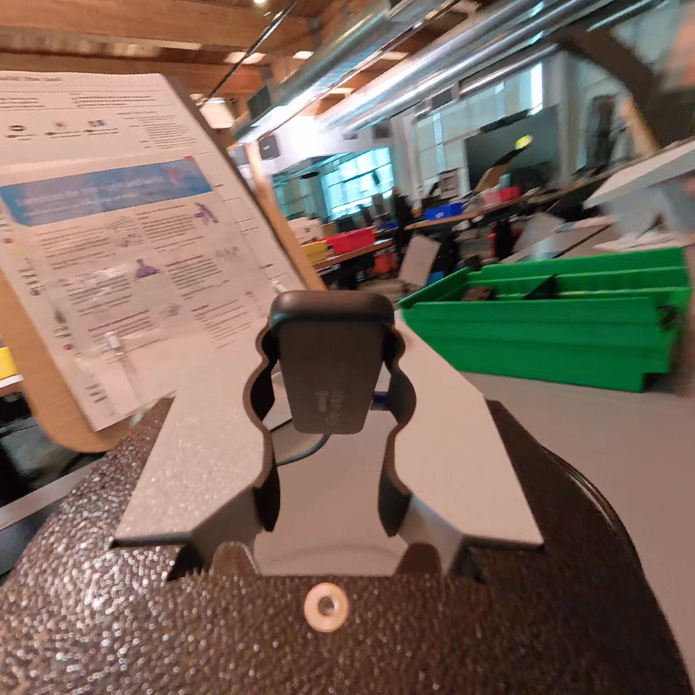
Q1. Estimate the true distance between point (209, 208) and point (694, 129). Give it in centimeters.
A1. about 112.5 cm

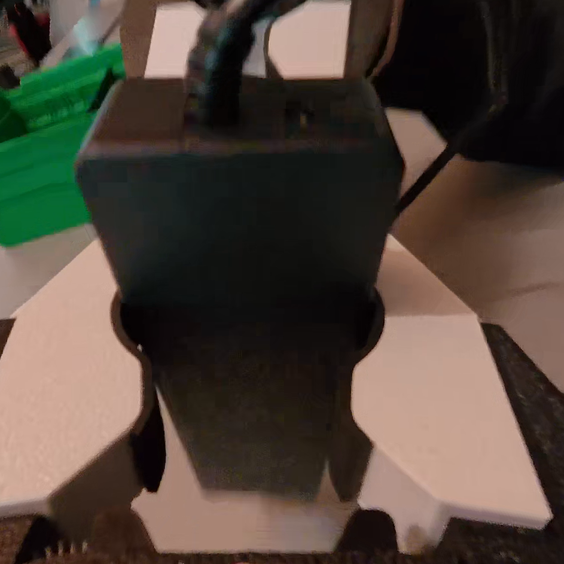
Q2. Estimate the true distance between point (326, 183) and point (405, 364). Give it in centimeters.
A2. about 3.6 cm

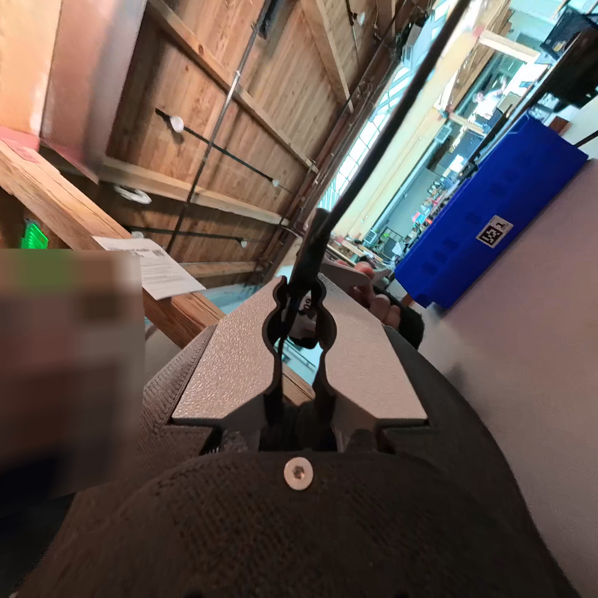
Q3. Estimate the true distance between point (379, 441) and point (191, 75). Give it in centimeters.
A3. about 344.1 cm

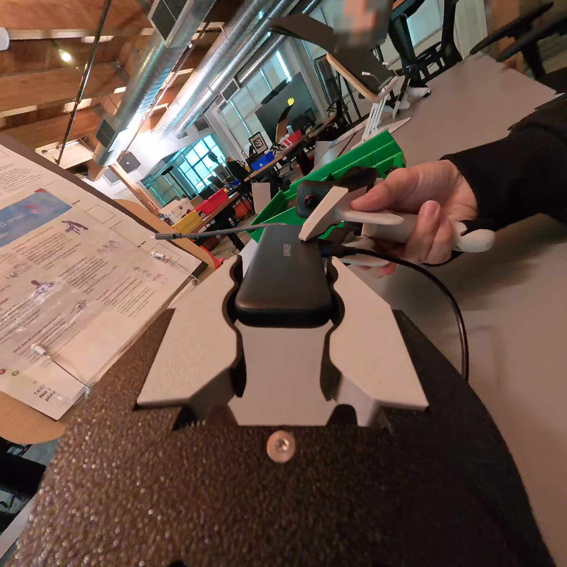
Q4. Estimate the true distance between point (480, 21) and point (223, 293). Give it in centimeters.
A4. about 591.0 cm

